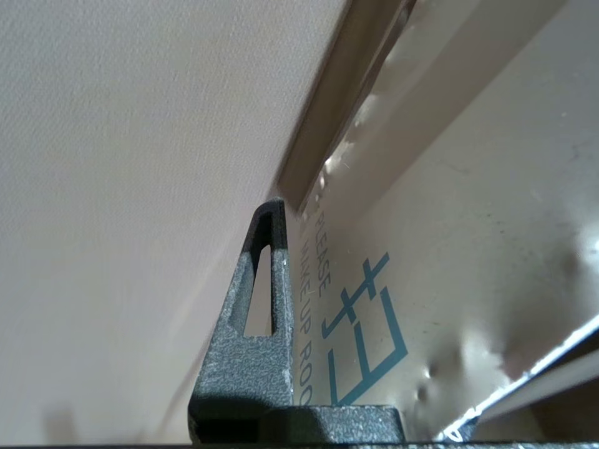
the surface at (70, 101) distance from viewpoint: 15 cm.
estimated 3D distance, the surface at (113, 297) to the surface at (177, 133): 13 cm.
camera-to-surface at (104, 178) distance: 18 cm.
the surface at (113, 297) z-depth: 25 cm.
